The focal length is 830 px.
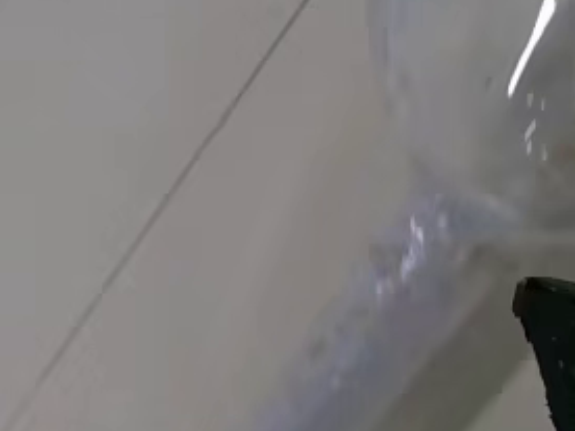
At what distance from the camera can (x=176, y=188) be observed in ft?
0.91

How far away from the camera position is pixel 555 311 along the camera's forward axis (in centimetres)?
10.2

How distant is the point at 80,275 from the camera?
30.4 cm

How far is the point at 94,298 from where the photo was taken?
0.954ft

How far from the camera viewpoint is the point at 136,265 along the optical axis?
0.28 metres

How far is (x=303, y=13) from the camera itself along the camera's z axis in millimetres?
256

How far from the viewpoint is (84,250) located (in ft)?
1.01

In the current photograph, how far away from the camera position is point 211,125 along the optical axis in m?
0.28

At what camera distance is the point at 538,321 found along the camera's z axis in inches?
4.14
